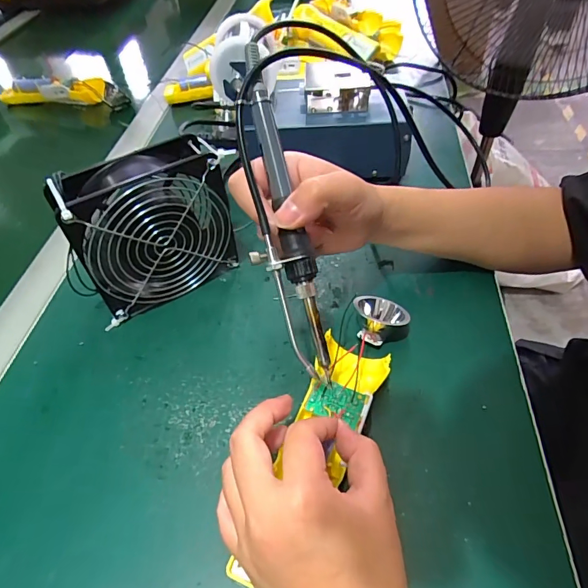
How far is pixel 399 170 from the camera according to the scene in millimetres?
460

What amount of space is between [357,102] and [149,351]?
1.090 feet

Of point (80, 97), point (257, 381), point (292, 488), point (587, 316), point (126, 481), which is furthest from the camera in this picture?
point (587, 316)

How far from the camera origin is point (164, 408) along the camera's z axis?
31.0 cm

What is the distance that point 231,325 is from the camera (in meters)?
0.356

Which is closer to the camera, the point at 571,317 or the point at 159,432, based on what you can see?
the point at 159,432

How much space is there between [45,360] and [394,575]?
29.9cm

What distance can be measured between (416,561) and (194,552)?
0.431ft

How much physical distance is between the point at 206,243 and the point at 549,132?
1.759 metres

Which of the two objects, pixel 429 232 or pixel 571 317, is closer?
pixel 429 232

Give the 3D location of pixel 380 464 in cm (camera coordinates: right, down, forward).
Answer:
(4.8, 9.4, 23.2)

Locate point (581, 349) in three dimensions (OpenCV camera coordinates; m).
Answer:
(0.286, 0.056, 0.417)

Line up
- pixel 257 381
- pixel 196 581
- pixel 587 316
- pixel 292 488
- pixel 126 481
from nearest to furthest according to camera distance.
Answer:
1. pixel 292 488
2. pixel 196 581
3. pixel 126 481
4. pixel 257 381
5. pixel 587 316

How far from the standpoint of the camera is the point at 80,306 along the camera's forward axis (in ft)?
1.227

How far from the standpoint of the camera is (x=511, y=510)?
25.7 centimetres

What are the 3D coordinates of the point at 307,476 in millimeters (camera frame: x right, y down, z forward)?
(6, 86, 196)

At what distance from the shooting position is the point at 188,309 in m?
0.370

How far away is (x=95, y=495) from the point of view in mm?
275

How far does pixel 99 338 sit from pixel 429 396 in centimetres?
27.1

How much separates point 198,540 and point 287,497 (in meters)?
0.104

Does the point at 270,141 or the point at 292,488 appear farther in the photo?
the point at 270,141

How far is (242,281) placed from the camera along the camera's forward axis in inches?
15.23

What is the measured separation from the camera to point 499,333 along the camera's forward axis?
0.337 meters
